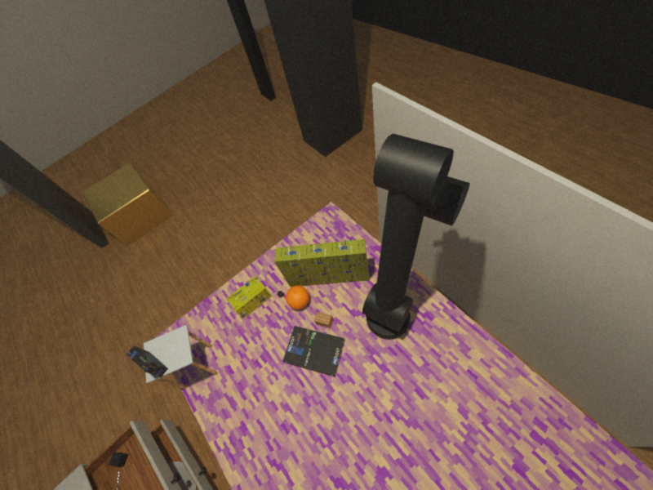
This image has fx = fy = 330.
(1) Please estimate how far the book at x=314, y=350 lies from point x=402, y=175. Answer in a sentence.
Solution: The estimated distance from point x=402, y=175 to the book at x=314, y=350 is 681 mm.
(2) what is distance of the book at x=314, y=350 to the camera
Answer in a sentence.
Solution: The book at x=314, y=350 appears at a camera distance of 1068 mm.
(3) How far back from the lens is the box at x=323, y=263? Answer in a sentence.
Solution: Looking through the camera, the box at x=323, y=263 is about 1069 mm away.
